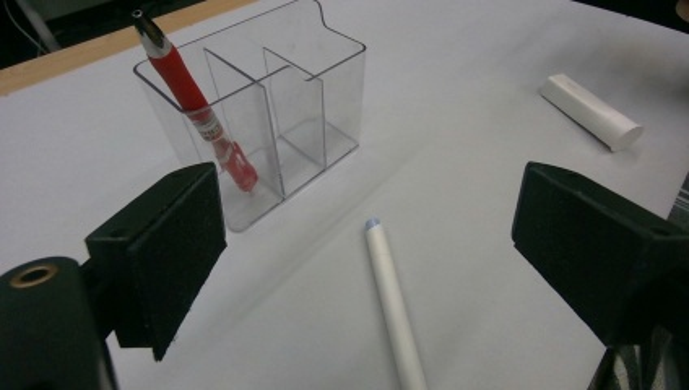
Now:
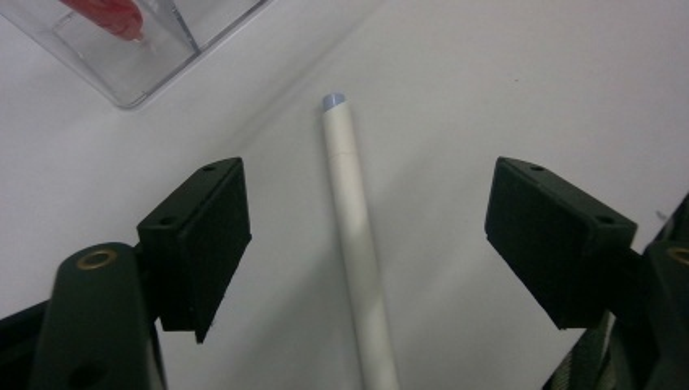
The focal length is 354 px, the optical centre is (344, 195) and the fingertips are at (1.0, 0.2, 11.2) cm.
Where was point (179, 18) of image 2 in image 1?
[280, 178]
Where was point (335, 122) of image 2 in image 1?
[375, 235]
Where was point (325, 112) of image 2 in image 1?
[368, 230]
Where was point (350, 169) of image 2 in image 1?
[388, 265]
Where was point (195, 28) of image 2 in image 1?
[286, 184]
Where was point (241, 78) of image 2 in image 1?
[310, 214]
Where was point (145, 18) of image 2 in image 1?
[258, 179]
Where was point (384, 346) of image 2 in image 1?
out of view
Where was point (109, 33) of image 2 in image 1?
[237, 186]
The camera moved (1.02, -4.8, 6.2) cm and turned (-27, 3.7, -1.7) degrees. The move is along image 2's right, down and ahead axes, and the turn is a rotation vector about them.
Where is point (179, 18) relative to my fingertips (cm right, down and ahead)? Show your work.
Same point in image 1: (280, 178)
Lens distortion: small
With the camera's turn undone = (280, 178) rotated by (27, -3.7, 1.7) degrees = (247, -12)
Parallax in x = 247 - 179 = 68 px
Pixels from centre = 247 - 344 = -97 px
Depth = (focal length × move right - pixels from centre × move ahead) / parallax = (354 × 1.02 - (-97) × 6.2) / 68 = (361.08 - (-601.4)) / 68 = 962.48 / 68 = 14.2 cm
Right of the camera = (x - centre x) × depth / focal length = (179 - 344) × 14.2 / 354 = -6.6 cm
Down from the camera = (y - centre y) × depth / focal length = (18 - 195) × 14.2 / 354 = -7.1 cm
From the fingertips = (right, down, depth) - fingertips = (-6.6, -7.1, 14.2) - (1.0, 0.2, 11.2) = (-7.6, -7.3, 3.0) cm
Would the fingertips close on that exact spot? no
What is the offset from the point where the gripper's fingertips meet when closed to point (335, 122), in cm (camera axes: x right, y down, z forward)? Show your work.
Same point in image 1: (375, 235)
Lens distortion: small
With the camera's turn undone = (375, 235) rotated by (27, -3.7, 1.7) degrees = (354, 63)
Parallax in y = 63 - 122 = -59 px
Pixels from centre = 63 - 195 = -132 px
Depth = (focal length × move down - pixels from centre × move ahead) / parallax = (354 × (-4.8) - (-132) × 6.2) / (-59) = (-1699.2 - (-818.4)) / (-59) = -880.8 / (-59) = 14.9 cm
Right of the camera = (x - centre x) × depth / focal length = (335 - 344) × 14.9 / 354 = -0.4 cm
Down from the camera = (y - centre y) × depth / focal length = (122 - 195) × 14.9 / 354 = -3.1 cm
From the fingertips = (right, down, depth) - fingertips = (-0.4, -3.1, 14.9) - (1.0, 0.2, 11.2) = (-1.4, -3.3, 3.7) cm
Would the fingertips close on that exact spot? no
